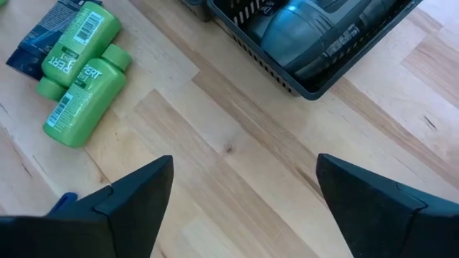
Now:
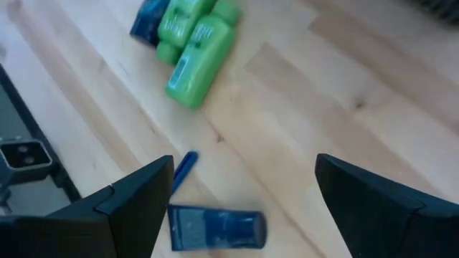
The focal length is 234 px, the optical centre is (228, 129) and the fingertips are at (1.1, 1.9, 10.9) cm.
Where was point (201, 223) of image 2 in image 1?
out of view
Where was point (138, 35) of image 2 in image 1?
[16, 66]
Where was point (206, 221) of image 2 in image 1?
out of view
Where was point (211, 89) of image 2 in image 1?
[97, 129]
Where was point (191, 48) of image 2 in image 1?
[76, 87]
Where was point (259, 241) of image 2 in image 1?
out of view
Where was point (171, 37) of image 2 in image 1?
[56, 73]
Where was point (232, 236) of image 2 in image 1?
out of view
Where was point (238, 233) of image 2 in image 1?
out of view
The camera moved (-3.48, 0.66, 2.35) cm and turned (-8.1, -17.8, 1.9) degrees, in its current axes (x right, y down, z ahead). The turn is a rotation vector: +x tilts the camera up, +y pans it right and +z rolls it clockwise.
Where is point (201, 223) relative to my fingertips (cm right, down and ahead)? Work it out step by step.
In image 1: out of view, so can't triangulate
Depth by eye ≈ 20.4 cm
Right of the camera = (x − centre x) × depth / focal length = (201 − 228) × 20.4 / 234 = -2.4 cm
Down from the camera = (y − centre y) × depth / focal length = (223 − 129) × 20.4 / 234 = 8.2 cm
From the fingertips = (right, down, depth) − fingertips = (-2.4, 8.2, 20.4) − (1.1, 1.9, 10.9) = (-3.5, 6.3, 9.5) cm
Between the fingers? no
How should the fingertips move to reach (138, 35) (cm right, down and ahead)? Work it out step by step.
In image 1: (16, 66)
Lens distortion: small
With the camera's turn undone = (16, 66) rotated by (8.1, 17.8, -1.9) degrees = (114, 50)
Shift in x = 114 − 138 = -24 px
Pixels from centre = 114 − 228 = -114 px
Depth = (focal length × move right − pixels from centre × move ahead) / shift = (234 × (-3.48) − (-114) × 2.35) / (-24) = (-814.32 − (-267.9)) / (-24) = -546.42 / (-24) = 22.8 cm
Right of the camera = (x − centre x) × depth / focal length = (138 − 228) × 22.8 / 234 = -8.8 cm
Down from the camera = (y − centre y) × depth / focal length = (35 − 129) × 22.8 / 234 = -9.2 cm
From the fingertips = (right, down, depth) − fingertips = (-8.8, -9.2, 22.8) − (1.1, 1.9, 10.9) = (-9.9, -11.1, 11.9) cm
Between the fingers? no
